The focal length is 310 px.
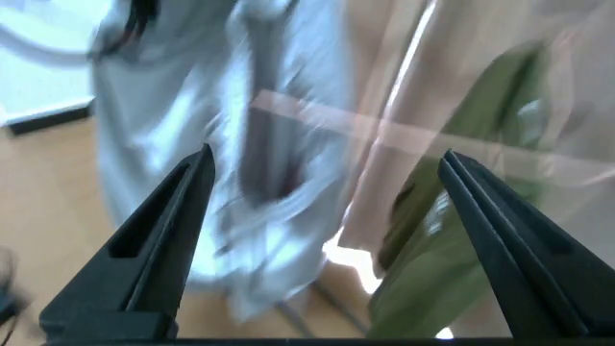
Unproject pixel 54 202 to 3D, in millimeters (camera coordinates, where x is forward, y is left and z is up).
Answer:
(1311, 1073, -115)

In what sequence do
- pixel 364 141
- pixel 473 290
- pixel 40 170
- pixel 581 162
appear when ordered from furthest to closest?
pixel 40 170
pixel 364 141
pixel 581 162
pixel 473 290

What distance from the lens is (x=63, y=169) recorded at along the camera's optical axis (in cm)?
143.1

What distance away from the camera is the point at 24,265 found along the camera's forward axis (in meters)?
1.118

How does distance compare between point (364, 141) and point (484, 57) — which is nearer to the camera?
point (484, 57)

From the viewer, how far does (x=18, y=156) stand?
145.7 cm

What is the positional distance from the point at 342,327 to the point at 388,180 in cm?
49.9

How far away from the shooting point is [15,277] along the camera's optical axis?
1.088 metres

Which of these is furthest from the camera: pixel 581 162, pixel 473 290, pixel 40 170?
pixel 40 170

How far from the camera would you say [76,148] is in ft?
4.999

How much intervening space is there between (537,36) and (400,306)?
0.542 meters

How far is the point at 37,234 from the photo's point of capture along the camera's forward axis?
1.205 m

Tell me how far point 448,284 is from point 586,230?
0.522 m

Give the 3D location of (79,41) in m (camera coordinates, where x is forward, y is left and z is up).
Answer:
(1.512, 1.117, 0.653)

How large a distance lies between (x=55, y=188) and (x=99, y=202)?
22.1 centimetres

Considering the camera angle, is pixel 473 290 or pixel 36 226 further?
pixel 36 226

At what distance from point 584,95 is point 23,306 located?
5.304ft

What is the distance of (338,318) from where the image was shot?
103.2 centimetres

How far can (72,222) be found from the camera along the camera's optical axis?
1258 mm

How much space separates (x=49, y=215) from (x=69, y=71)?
0.768 m

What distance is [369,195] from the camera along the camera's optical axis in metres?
1.092

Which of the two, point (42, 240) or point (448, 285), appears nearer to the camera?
point (448, 285)

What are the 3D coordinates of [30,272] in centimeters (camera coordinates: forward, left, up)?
(110.5, 99.0, -34.8)
